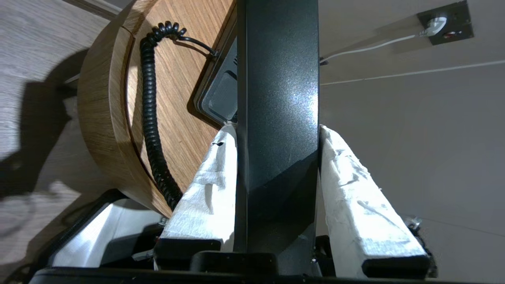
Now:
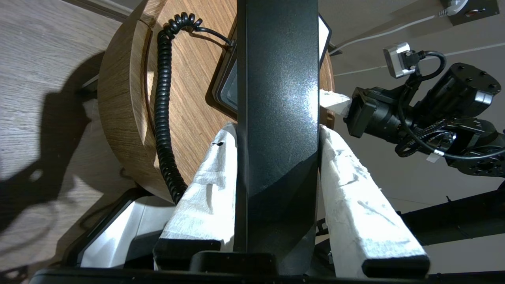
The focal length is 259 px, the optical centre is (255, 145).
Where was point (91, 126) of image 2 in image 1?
[71, 124]
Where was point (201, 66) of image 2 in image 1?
[183, 74]
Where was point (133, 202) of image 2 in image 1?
[111, 205]
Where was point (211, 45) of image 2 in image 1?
[195, 54]
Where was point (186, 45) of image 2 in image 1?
[169, 53]
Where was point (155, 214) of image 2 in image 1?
[133, 217]
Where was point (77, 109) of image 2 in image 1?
[57, 106]
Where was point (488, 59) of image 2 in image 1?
[463, 79]
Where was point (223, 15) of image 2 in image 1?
[208, 25]
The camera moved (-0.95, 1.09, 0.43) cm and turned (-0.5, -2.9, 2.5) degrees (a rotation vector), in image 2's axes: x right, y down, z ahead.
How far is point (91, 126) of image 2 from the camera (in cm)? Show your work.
In image 1: (71, 124)
Lens distortion: small
Corrected for the turn = (71, 124) rotated by (0.5, 2.9, -2.5) degrees = (89, 130)
Shift in y = 130 − 126 = 4 px, too small to triangulate
Estimated depth ≈ 73.0 cm
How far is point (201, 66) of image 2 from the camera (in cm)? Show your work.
In image 1: (183, 74)
Lens distortion: small
Corrected for the turn = (183, 74) rotated by (0.5, 2.9, -2.5) degrees = (194, 75)
Shift in y = 75 − 66 = 9 px, too small to triangulate
Estimated depth ≈ 31.6 cm
